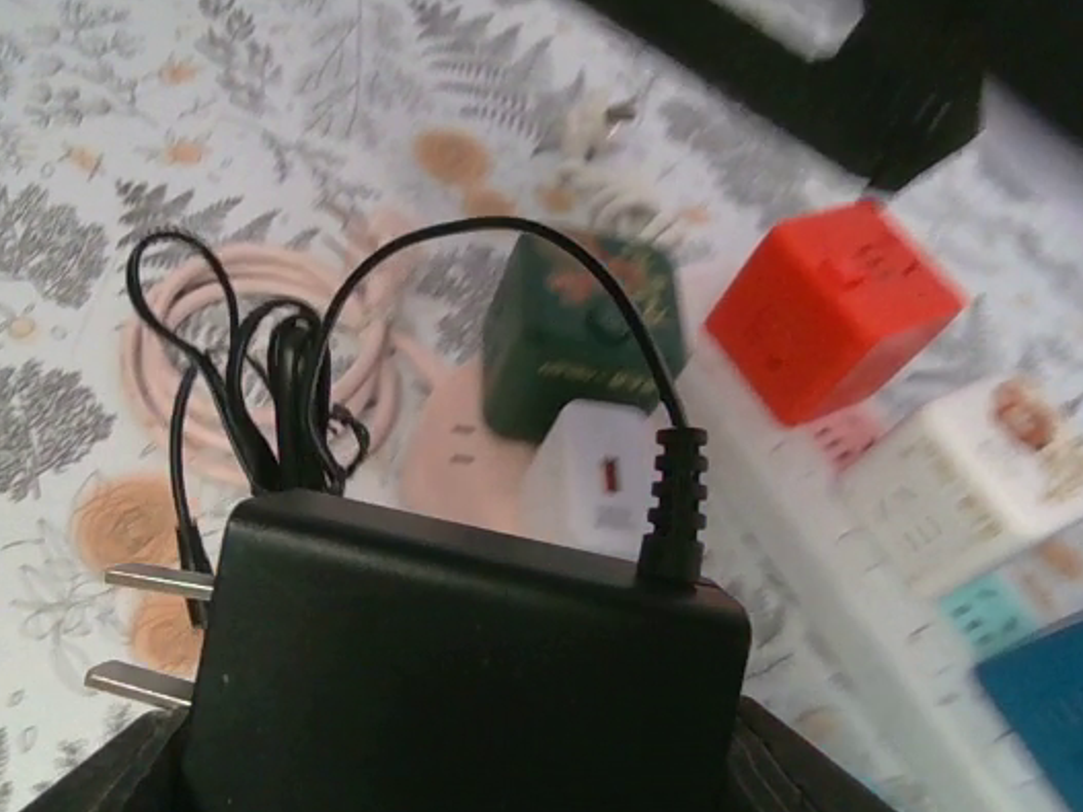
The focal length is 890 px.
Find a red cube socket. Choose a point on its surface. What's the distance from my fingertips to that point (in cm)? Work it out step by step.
Where the fingertips would meet: at (449, 753), depth ≈ 9.5 cm
Red cube socket: at (835, 307), depth ≈ 31.4 cm
Ahead = object depth − fingertip depth = 31.4 − 9.5 = 21.9 cm
Right of the fingertips ≈ 14.3 cm
Down from the fingertips ≈ -8.1 cm
Total distance = √(ahead² + right² + down²) = √(21.9² + 14.3² + (-8.1)²) = 27.4 cm
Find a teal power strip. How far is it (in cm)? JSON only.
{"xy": [987, 607], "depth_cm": 32.8}
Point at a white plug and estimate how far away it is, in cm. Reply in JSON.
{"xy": [588, 477], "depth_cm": 25.8}
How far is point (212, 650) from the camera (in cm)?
8.2
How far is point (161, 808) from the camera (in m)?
0.082
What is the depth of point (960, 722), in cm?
29.9
